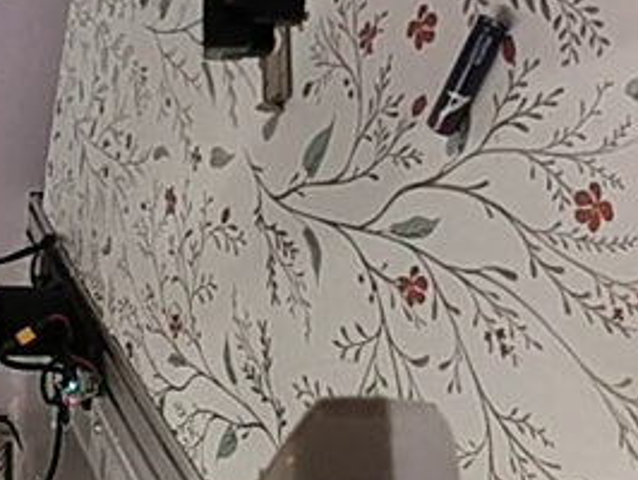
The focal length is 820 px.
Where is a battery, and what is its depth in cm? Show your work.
Pixel: (452, 106)
Edges: (440, 133), (495, 18)
Apparent span = √((495 - 440)² + (133 - 18)²) = 127 px
Real span ≈ 4.5 cm
Depth = focal length × real span / apparent span = 820 × 4.5 / 127 = 29.1 cm
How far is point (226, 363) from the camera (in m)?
0.423
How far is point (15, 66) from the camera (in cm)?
82.8
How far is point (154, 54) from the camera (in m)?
0.552
